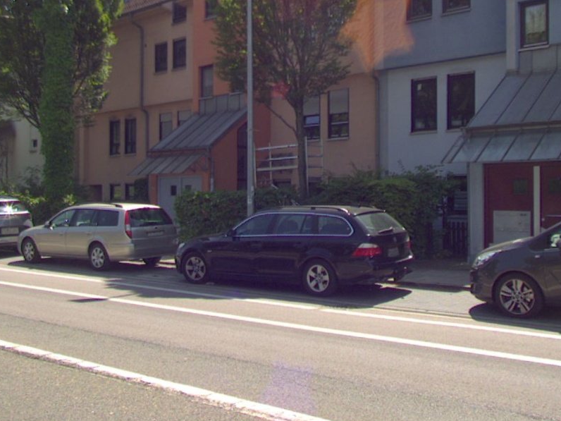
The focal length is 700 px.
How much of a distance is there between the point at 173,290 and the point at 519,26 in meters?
10.5

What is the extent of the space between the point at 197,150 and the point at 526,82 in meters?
9.85

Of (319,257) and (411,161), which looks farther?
(411,161)

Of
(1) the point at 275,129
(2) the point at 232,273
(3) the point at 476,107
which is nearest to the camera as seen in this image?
(2) the point at 232,273

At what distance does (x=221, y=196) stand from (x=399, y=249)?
7.01 metres

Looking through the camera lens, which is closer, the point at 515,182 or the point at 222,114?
the point at 515,182

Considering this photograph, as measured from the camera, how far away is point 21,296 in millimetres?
10996

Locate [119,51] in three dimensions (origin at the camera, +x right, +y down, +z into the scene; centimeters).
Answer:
(-677, -652, 2912)

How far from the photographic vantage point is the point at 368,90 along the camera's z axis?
827 inches

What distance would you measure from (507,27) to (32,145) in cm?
2452

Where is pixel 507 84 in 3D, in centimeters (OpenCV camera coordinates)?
(534, -289, 1669)

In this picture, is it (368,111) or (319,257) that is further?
(368,111)

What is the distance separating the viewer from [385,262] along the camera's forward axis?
11455mm

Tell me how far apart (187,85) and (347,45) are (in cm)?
973

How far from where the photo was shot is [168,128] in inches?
1084

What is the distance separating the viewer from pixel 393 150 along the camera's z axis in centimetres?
2046

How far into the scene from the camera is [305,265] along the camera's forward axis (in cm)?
1217

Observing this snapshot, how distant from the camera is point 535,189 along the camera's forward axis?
14.8 m

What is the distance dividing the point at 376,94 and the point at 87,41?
10.3m

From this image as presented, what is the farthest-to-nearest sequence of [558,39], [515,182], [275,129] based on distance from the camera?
[275,129], [558,39], [515,182]

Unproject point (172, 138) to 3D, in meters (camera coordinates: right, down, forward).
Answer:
(-3.72, -2.41, 23.93)

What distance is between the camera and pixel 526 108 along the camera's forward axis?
605 inches

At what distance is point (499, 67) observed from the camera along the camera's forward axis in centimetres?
1828
